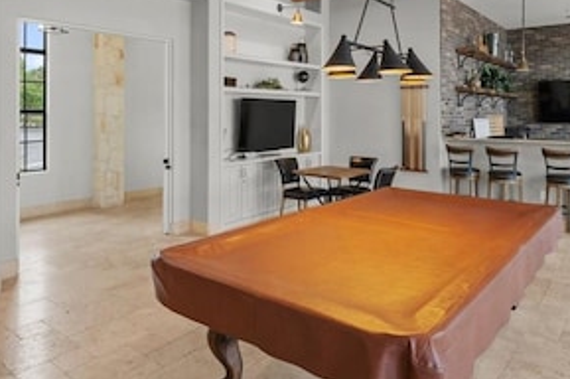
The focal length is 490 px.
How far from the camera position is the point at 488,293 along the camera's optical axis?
6.37 feet

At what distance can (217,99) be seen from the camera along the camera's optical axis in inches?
232

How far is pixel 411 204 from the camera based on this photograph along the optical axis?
3630mm

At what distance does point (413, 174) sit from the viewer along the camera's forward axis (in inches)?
282

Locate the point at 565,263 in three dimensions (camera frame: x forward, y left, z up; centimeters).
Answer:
(491, -272, -67)

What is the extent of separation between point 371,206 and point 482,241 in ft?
3.43

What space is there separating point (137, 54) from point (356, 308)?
7561 mm

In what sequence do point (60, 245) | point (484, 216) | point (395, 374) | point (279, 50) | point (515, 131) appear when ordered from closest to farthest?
1. point (395, 374)
2. point (484, 216)
3. point (60, 245)
4. point (279, 50)
5. point (515, 131)

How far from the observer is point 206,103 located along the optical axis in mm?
5893

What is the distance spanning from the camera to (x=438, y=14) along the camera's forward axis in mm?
6500

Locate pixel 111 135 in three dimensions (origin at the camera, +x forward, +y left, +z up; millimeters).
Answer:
(7720, 2735, 908)

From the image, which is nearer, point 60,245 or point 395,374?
point 395,374

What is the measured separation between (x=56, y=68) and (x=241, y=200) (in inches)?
143

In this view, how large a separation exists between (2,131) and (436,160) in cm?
532

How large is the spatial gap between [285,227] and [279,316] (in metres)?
1.03

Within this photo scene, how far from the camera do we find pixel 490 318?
6.52 ft

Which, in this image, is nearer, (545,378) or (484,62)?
(545,378)

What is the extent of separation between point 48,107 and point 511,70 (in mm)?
8229

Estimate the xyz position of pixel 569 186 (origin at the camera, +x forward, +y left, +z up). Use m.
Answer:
(5.87, -3.38, 0.08)

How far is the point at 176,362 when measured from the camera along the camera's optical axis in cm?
316

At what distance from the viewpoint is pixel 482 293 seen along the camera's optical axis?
189cm

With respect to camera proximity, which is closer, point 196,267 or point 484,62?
point 196,267

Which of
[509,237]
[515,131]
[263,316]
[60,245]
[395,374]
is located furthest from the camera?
[515,131]
